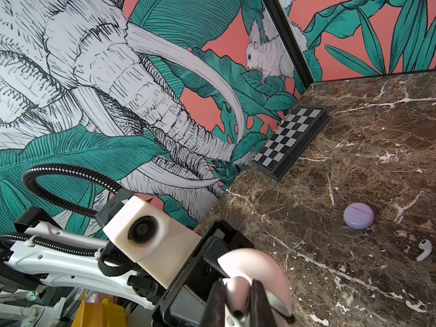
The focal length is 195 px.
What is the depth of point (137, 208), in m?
0.131
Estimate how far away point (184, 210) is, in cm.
73.2
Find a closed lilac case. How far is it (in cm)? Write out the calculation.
Location: (358, 216)
Edges: (358, 202), (358, 229)
Size in the image = 229 - 202 = 27 px
True size ≈ 4.9 cm
Distance = focal length * true size / size in the image = 195 * 4.9 / 27 = 35.4 cm
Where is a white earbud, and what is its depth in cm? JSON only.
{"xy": [238, 293], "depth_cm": 8.0}
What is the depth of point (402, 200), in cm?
35.2
